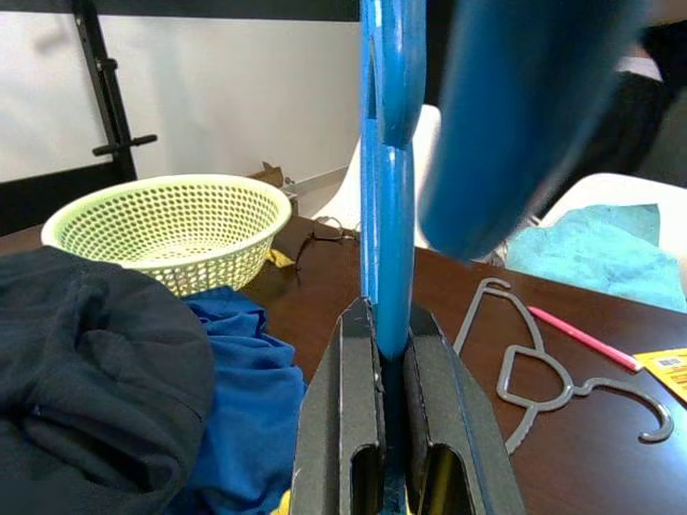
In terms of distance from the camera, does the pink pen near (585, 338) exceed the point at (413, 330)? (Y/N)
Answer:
Y
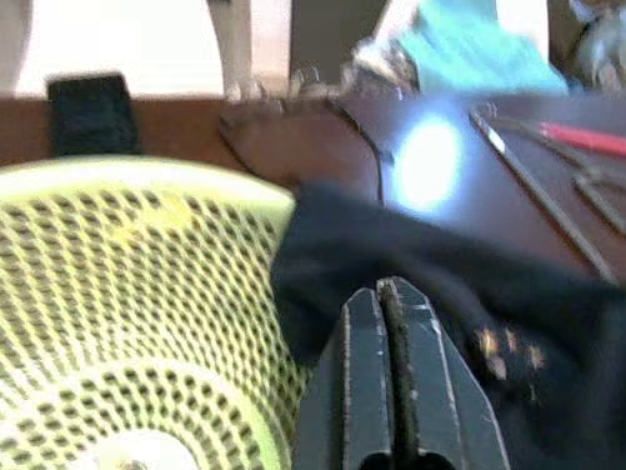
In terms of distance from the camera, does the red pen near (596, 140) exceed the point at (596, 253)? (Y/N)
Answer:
Y
